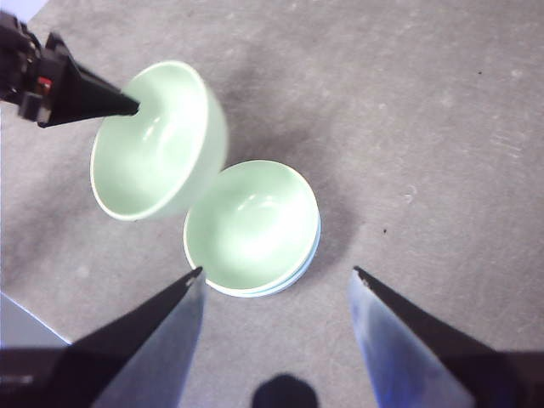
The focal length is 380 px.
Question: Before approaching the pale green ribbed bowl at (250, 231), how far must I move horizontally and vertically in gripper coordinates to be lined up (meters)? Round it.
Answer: Left by 0.03 m and down by 0.11 m.

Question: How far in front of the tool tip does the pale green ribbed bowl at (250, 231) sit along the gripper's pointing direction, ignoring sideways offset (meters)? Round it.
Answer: Around 0.27 m.

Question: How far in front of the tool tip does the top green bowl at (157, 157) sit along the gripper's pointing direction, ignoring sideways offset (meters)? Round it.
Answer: Around 0.29 m.

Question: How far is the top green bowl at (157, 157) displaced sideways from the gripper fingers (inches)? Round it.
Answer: Left by 5 in.

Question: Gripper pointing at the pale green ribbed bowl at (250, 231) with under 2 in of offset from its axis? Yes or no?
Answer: No.

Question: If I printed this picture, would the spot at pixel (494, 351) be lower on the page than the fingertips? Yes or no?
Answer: Yes.

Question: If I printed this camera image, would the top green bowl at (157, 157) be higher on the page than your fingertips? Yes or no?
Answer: Yes.

